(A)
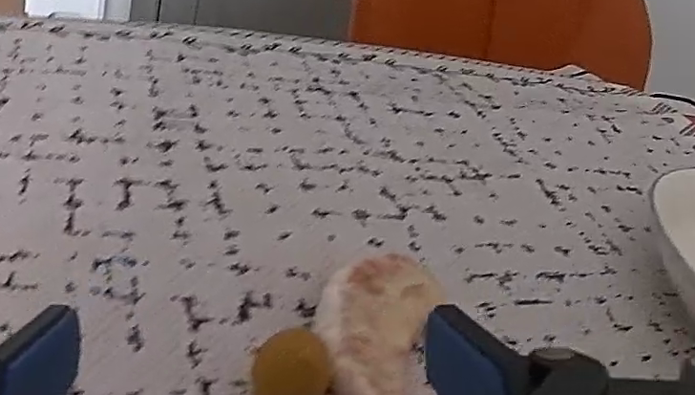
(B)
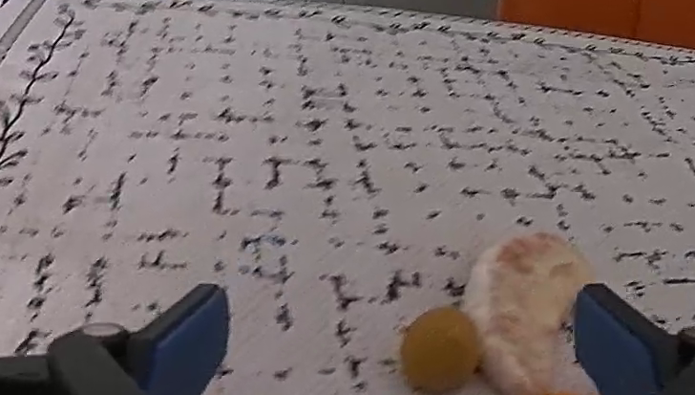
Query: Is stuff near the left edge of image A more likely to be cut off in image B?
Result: No.
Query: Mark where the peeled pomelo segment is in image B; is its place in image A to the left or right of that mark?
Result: Left.
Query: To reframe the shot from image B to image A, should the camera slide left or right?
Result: Right.
